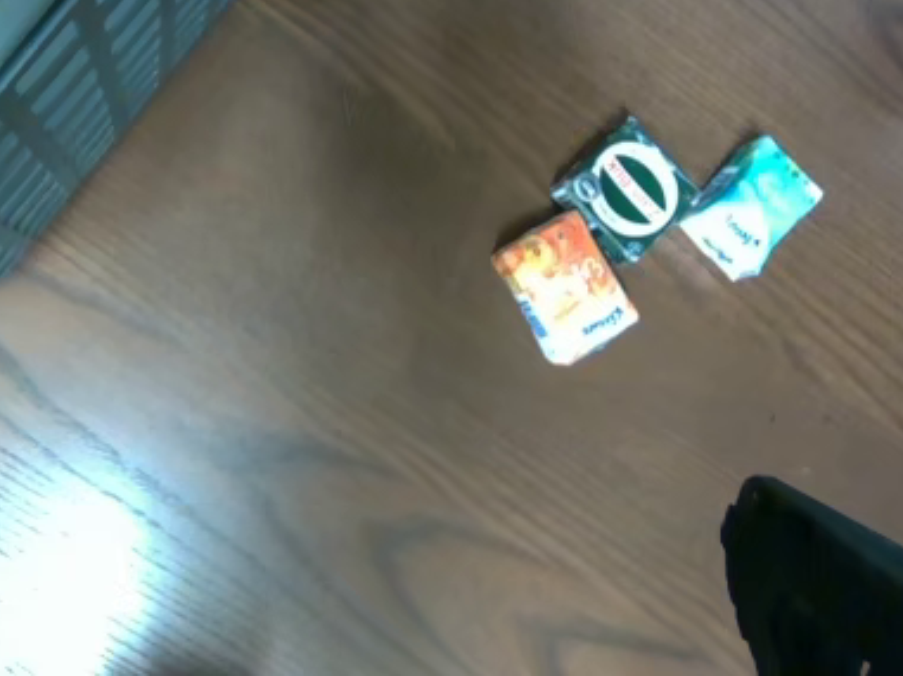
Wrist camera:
Which direction should the packet located at (759, 198) be nudged, right or left, to bring it sideways toward the package located at (555, 271) in the picture?
A: right B: left
B
With x set to the package located at (555, 271)'s center column, would img[:, :x] contain the packet located at (759, 198)'s center?
A: no B: yes
A
